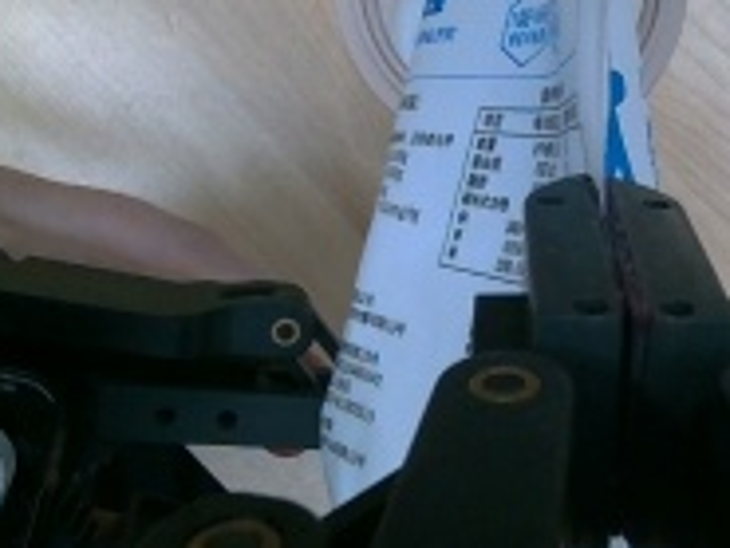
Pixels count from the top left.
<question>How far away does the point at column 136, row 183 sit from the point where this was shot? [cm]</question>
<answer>30.1 centimetres.</answer>
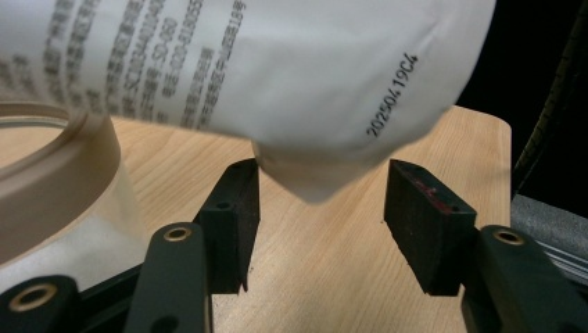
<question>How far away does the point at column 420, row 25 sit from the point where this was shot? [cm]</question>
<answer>6.9 centimetres.</answer>
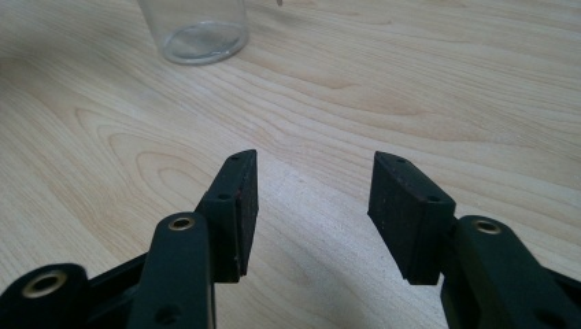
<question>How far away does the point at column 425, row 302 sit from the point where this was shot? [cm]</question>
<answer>11.9 centimetres.</answer>
